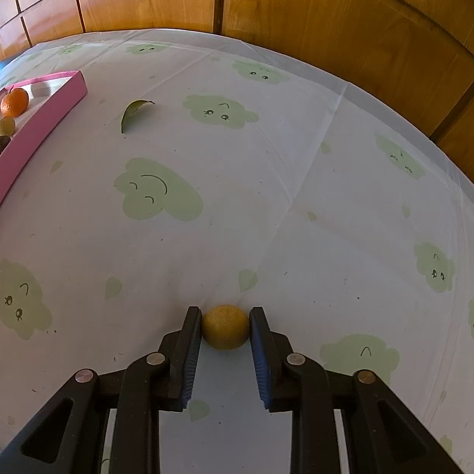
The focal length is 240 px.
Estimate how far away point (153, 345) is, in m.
0.12
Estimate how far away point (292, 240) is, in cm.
14.5
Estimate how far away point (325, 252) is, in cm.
14.4
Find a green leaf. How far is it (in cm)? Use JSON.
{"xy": [134, 105], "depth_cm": 17.1}
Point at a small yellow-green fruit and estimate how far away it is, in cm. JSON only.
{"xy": [224, 323], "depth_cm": 11.2}
